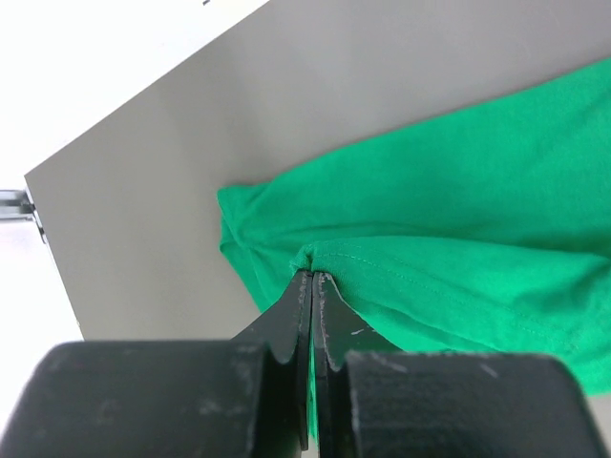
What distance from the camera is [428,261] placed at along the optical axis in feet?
0.812

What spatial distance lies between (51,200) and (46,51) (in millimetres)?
188

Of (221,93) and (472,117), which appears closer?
(472,117)

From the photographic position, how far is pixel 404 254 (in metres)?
0.253

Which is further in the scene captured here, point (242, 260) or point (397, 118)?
point (242, 260)

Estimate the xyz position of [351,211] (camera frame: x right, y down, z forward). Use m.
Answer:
(0.030, -0.013, 0.271)

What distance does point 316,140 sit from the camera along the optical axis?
0.285m

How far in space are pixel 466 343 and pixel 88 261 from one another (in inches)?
14.15

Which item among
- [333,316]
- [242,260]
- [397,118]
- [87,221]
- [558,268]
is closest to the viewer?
[333,316]

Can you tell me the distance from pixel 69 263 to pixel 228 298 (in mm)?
195

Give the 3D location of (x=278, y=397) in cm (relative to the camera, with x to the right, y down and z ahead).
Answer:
(-0.4, 2.2, 4.9)

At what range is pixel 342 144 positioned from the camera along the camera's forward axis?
278 mm

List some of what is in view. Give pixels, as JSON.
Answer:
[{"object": "hem", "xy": [315, 259]}]

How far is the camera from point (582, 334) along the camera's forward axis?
0.223 m

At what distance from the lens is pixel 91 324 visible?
1.263 feet

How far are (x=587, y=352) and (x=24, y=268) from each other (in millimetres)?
545

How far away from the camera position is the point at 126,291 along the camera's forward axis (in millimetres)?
364

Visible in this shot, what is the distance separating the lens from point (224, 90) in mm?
308
